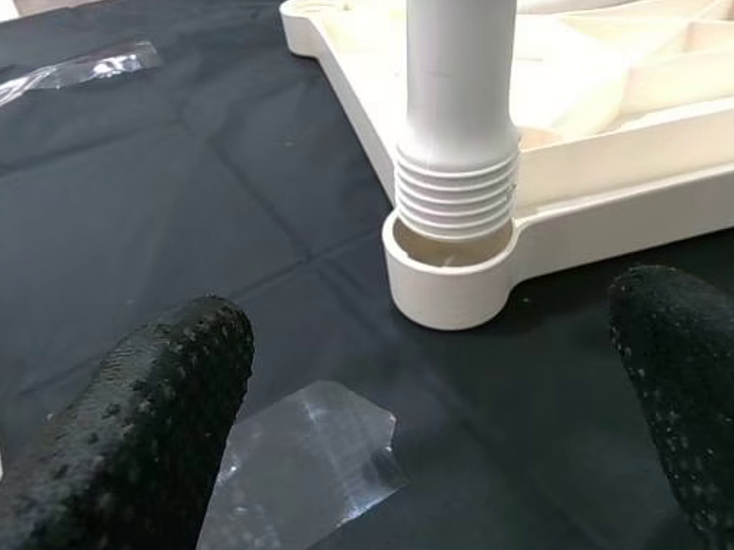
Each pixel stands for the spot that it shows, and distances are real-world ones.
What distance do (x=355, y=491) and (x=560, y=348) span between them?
0.100m

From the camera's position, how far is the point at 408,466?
208 mm

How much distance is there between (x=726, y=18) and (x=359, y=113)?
28.2 centimetres

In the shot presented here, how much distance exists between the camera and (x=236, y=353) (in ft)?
0.311

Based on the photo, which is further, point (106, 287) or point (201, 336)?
point (106, 287)

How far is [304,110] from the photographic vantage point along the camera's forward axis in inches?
16.30

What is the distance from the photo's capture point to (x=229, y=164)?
0.372 meters

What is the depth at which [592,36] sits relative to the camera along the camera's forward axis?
1.263 ft

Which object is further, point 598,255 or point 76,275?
point 76,275

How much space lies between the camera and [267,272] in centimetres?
29.3

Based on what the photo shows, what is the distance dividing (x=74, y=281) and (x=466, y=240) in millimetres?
202

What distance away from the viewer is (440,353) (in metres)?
0.243

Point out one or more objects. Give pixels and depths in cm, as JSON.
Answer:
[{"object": "round corner socket", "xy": [450, 259], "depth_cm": 23.4}]

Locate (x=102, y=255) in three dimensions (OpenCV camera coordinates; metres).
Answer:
(-0.139, -0.010, 0.318)

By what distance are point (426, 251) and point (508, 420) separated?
2.85 inches

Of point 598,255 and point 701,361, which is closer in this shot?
point 701,361

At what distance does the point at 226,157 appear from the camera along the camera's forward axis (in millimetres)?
378

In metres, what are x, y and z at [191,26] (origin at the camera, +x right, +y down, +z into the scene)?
(-0.168, -0.240, 0.572)
